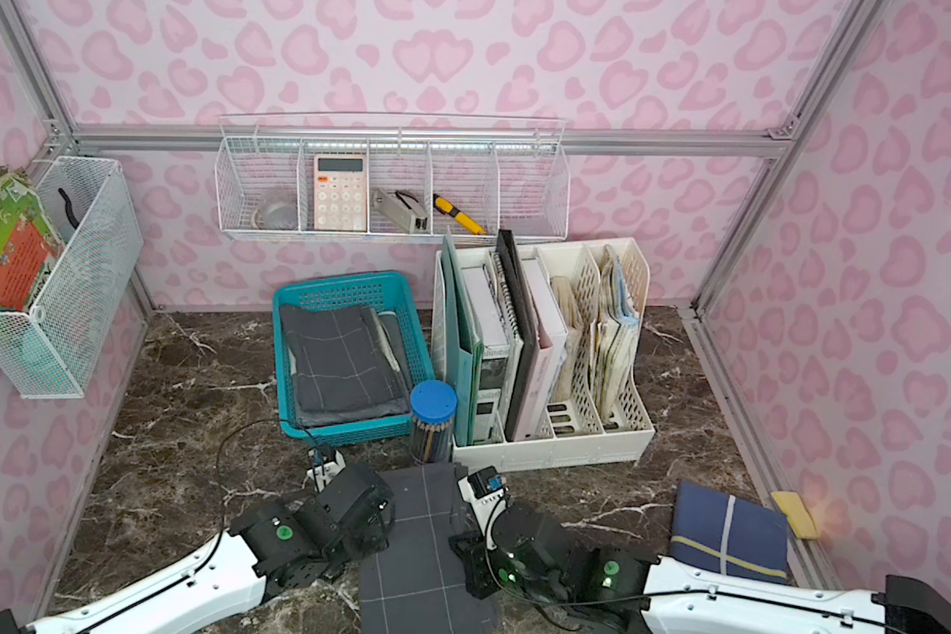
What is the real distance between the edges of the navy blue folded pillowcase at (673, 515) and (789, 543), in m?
0.169
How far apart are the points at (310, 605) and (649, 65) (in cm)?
96.7
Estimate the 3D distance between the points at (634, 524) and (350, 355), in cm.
55.6
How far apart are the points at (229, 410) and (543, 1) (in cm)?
83.5
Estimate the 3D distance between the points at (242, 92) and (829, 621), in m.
0.983
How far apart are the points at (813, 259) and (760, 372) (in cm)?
23.8
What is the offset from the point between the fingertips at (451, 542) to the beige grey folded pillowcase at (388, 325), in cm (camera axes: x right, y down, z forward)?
-8.9, -31.8, 35.6
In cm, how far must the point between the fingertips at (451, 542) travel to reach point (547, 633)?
19.5
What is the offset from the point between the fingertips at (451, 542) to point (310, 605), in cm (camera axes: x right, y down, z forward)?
-20.1, 10.8, 5.0
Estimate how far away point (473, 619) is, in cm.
82.3
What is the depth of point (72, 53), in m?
0.879
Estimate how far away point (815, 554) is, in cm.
93.5
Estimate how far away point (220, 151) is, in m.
0.926
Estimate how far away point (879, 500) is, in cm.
83.9
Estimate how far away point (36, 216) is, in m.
0.793
